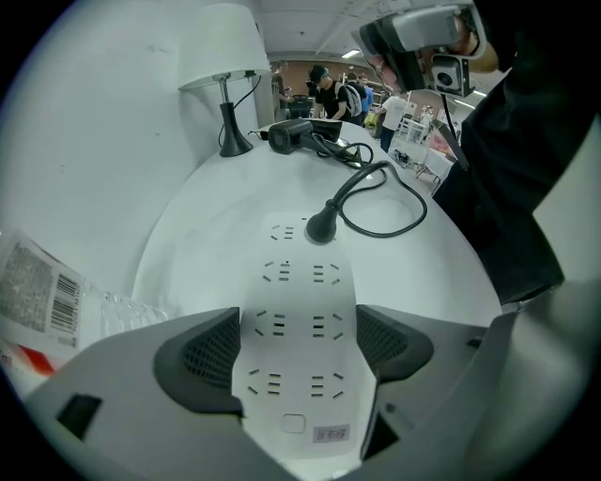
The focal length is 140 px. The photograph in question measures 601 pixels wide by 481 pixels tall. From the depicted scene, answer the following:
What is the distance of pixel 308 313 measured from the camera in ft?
0.33

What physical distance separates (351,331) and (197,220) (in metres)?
0.25

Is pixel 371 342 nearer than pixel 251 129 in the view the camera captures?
Yes

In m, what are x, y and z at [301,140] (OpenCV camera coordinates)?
(0.004, -0.235, 0.291)

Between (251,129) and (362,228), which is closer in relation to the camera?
(362,228)

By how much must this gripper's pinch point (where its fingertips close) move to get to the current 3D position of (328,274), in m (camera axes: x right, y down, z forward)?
(0.016, -0.024, 0.010)

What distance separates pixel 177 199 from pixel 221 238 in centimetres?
17.2

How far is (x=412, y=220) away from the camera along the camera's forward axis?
0.649 feet

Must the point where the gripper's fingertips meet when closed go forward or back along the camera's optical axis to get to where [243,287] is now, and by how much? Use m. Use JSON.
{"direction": "forward", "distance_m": 0.027}

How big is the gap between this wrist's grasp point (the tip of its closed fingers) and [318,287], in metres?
0.02

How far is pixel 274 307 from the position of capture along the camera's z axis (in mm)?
103

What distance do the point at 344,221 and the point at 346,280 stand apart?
0.311ft

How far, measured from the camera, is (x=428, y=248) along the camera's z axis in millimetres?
169

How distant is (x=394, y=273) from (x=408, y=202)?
16.2 centimetres

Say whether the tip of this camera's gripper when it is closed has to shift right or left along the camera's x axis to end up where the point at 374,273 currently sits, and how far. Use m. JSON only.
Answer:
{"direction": "right", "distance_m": 0.076}

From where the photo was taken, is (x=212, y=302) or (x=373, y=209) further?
(x=373, y=209)

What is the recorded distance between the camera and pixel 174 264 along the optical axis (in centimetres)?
14.9

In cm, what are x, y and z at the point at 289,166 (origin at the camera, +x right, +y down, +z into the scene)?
(-2.2, -15.5, 27.7)

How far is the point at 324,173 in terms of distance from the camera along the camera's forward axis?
0.861ft

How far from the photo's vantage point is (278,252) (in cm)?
13.4

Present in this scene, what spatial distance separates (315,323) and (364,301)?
0.07m

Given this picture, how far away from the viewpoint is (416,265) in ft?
0.50

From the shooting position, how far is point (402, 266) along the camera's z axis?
15.3cm

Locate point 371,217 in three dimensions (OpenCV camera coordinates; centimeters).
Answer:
(10.6, -3.5, 19.7)

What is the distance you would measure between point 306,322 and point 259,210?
0.530 feet

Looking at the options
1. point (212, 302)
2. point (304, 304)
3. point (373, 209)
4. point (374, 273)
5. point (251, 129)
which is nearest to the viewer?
point (304, 304)

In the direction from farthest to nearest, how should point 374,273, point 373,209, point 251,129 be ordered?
point 251,129 > point 373,209 > point 374,273
